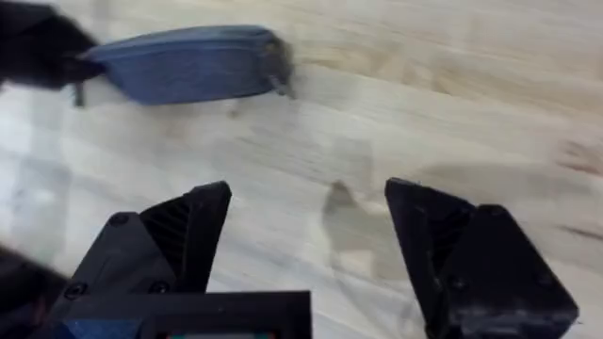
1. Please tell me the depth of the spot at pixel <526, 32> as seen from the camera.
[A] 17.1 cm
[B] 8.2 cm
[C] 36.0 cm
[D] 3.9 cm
C
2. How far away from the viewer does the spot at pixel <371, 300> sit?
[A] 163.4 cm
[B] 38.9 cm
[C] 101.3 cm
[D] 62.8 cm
B
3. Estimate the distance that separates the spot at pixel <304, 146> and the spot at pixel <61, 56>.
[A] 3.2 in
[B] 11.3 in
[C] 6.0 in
B
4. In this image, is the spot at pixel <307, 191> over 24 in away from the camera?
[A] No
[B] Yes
A
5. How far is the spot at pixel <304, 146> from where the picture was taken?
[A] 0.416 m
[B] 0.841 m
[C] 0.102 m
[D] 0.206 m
A
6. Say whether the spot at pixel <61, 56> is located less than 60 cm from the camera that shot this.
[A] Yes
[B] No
A
